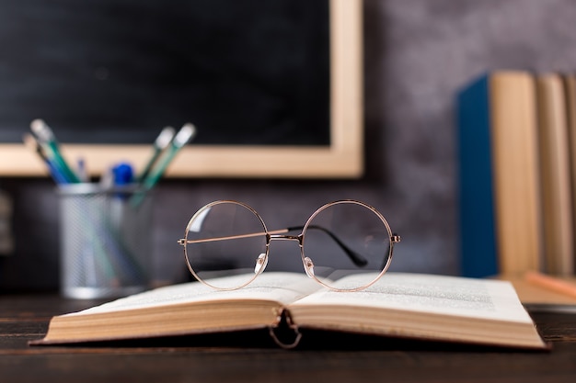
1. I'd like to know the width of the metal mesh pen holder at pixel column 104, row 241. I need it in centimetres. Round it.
9 cm
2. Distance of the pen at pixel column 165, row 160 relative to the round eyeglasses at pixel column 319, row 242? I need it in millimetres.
241 mm
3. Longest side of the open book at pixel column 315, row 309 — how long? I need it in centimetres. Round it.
27 cm
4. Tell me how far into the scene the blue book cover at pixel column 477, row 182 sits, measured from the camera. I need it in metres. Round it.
0.87 m
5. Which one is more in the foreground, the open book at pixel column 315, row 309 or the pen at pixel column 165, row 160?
the open book
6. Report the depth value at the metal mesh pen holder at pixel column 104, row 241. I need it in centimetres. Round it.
79 cm
